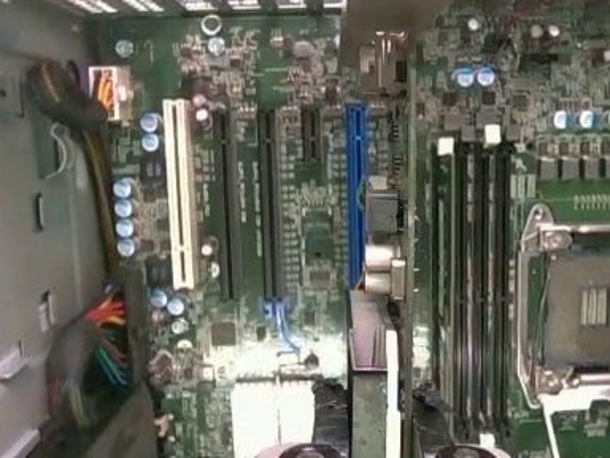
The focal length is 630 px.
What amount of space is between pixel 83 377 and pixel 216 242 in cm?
8.5

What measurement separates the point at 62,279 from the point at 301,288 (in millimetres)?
106

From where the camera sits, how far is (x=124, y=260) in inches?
11.95

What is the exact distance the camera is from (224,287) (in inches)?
11.77

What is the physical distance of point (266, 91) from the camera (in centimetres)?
29.2

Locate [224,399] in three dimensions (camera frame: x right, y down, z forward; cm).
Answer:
(-3.9, 8.4, 31.4)

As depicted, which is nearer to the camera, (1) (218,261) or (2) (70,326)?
(2) (70,326)

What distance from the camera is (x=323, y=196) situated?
0.975 feet

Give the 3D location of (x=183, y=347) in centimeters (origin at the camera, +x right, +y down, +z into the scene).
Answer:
(-5.9, 5.7, 31.0)

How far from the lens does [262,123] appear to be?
285 mm

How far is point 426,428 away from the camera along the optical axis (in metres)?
0.13

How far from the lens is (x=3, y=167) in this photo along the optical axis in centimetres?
22.0

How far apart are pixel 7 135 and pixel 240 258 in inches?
4.60

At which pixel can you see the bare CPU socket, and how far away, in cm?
(594,301), 29.9 cm

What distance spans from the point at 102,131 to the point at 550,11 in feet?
0.70

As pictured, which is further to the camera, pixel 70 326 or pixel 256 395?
pixel 256 395

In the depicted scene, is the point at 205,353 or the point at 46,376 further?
the point at 205,353

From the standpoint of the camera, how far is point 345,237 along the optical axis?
0.30 meters

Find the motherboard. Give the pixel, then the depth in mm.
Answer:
(302, 140), 288 mm
